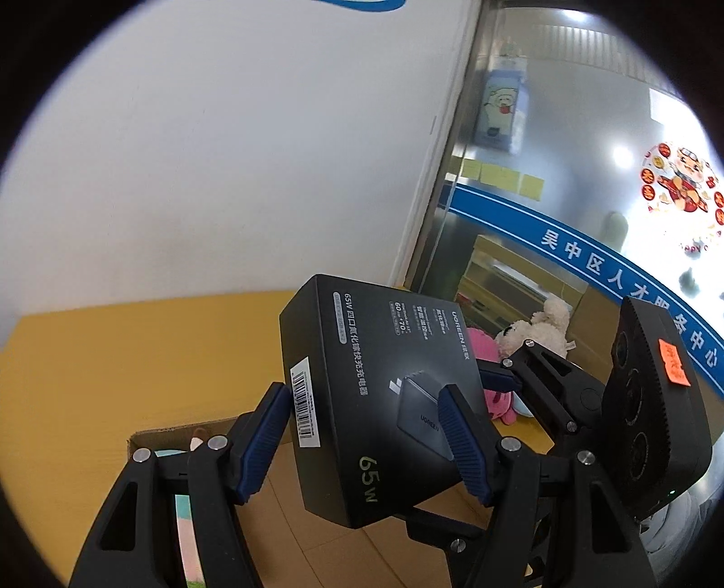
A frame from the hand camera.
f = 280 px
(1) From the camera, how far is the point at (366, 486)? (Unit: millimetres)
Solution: 83
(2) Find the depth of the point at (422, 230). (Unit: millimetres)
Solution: 915
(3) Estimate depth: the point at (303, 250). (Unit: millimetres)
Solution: 736
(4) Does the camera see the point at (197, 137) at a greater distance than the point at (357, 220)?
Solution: nope
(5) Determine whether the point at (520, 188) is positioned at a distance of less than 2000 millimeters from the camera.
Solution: yep
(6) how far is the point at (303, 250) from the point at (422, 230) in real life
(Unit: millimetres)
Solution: 425
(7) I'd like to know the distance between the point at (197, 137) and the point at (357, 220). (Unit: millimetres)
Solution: 496
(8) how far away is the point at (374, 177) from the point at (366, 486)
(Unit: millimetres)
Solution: 780
